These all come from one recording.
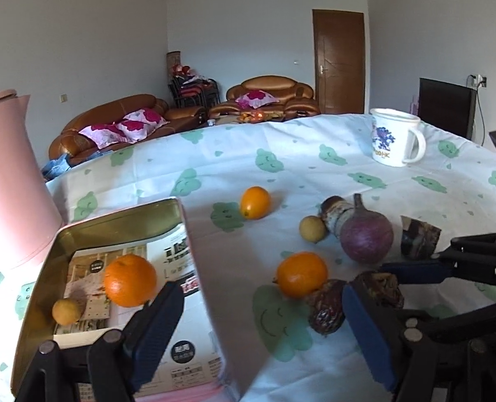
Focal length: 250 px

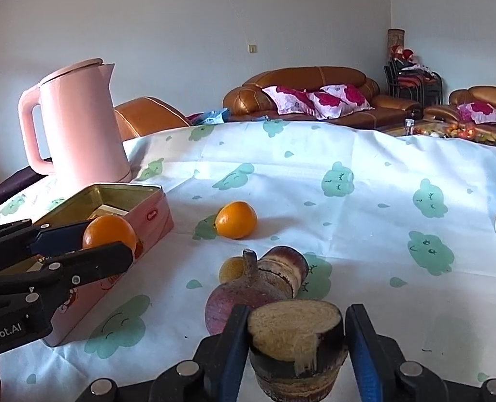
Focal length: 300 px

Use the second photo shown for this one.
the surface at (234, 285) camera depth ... 17 cm.
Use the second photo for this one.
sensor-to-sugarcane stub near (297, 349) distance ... 9 cm.
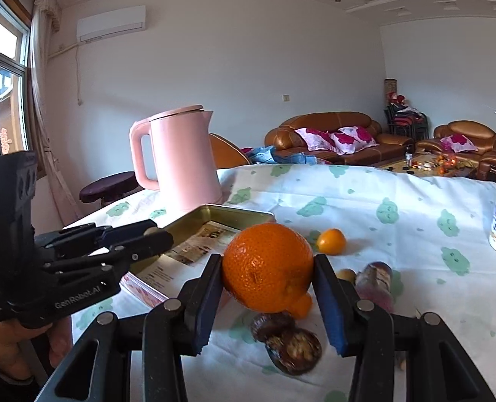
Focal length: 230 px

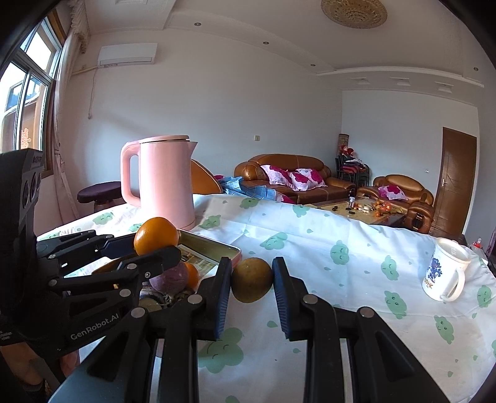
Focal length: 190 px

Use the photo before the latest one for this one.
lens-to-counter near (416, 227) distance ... 32 cm.
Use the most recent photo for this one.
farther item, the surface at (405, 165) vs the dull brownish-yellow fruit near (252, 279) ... The surface at (405, 165).
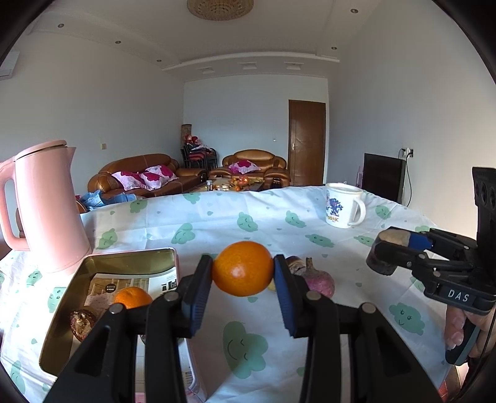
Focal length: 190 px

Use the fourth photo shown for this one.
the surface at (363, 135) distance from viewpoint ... 359 cm.
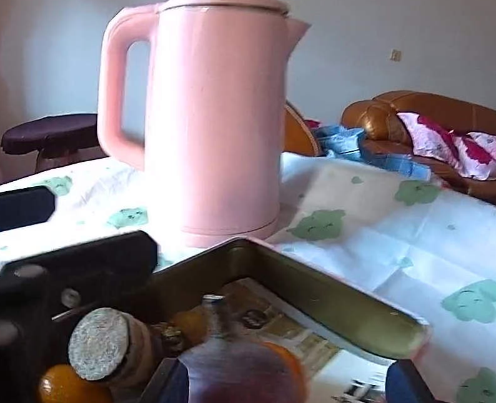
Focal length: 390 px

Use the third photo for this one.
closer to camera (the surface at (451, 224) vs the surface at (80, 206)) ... The surface at (451, 224).
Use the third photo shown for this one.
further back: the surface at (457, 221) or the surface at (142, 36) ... The surface at (142, 36).
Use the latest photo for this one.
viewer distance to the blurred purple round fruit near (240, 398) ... 12 cm.
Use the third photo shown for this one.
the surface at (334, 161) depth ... 223 cm.
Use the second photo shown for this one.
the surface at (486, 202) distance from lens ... 28 cm.
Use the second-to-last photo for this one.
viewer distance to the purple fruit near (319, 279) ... 19 cm.
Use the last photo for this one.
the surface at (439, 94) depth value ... 287 cm.
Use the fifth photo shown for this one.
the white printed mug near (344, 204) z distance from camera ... 40 cm.
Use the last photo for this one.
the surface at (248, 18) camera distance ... 29 cm.
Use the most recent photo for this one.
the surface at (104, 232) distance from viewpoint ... 37 cm.
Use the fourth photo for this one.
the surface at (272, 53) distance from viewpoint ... 252 cm.
